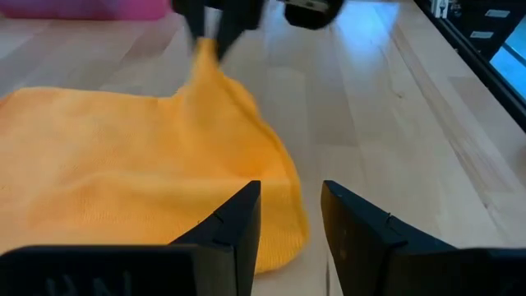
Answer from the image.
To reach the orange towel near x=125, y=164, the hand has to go left.
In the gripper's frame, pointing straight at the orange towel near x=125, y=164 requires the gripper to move down.
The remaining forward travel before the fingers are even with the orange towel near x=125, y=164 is 10.4 cm.
